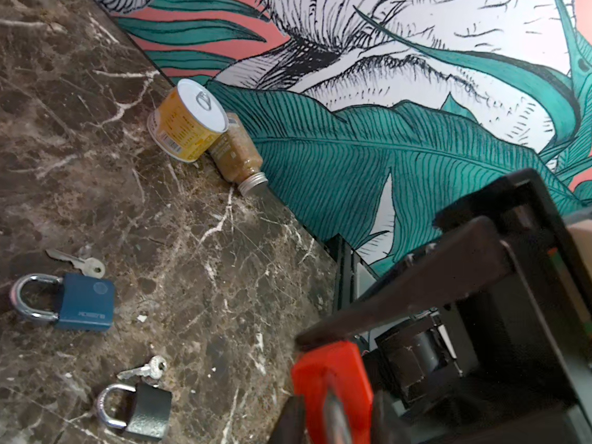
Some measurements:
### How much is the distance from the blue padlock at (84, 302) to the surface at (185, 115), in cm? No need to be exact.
They're about 23 cm apart.

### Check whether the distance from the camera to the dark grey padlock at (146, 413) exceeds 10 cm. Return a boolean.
True

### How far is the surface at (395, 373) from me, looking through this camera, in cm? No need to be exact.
Its depth is about 38 cm.

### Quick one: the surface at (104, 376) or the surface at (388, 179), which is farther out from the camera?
That's the surface at (388, 179).

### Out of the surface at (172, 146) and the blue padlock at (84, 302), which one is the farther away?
Probably the surface at (172, 146).

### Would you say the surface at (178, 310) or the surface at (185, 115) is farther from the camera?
My answer is the surface at (185, 115).

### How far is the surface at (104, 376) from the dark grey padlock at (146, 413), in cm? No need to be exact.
Somewhere around 4 cm.

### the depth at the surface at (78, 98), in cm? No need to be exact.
It's roughly 40 cm from the lens.

